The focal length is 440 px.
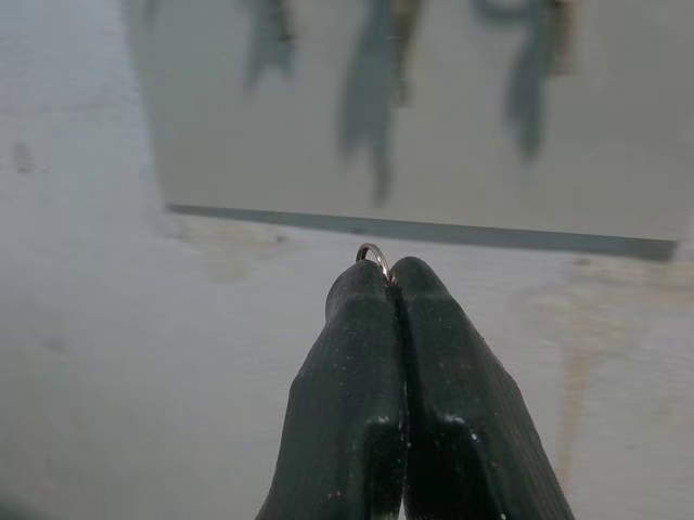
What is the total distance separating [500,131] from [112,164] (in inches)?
10.54

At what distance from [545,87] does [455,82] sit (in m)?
0.038

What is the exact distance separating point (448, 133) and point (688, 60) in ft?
0.301

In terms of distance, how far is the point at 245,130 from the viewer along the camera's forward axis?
25.5 centimetres

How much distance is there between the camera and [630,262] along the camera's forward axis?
200 mm

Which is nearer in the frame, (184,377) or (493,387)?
(493,387)

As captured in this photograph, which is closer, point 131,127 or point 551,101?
point 551,101

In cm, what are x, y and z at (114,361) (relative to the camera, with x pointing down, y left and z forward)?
(10.4, 22.2, 42.0)

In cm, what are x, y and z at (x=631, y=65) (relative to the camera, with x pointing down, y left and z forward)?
(-7.3, -11.1, 16.8)

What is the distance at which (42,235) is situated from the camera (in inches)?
15.31

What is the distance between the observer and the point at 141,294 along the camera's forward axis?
36.2cm

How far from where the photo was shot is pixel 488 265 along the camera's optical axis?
228 millimetres

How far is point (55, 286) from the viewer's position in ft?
1.352

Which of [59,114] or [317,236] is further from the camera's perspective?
[59,114]

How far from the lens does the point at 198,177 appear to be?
0.286 meters

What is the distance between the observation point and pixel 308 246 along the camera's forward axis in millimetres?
271

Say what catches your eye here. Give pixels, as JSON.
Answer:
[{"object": "key ring", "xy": [376, 254]}]

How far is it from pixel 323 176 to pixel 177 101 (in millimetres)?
107
